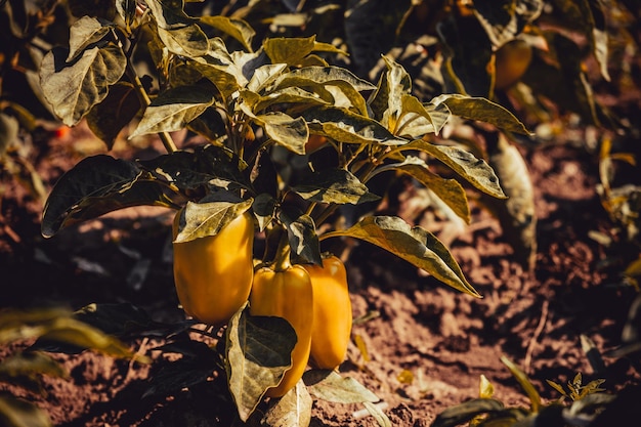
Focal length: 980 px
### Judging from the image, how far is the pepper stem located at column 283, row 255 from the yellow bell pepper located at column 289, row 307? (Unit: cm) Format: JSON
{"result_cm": 5.3}

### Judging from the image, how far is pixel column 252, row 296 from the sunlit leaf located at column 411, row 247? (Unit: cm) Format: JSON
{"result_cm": 15.2}

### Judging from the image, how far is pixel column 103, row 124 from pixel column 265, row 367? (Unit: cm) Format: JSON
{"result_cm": 32.0}

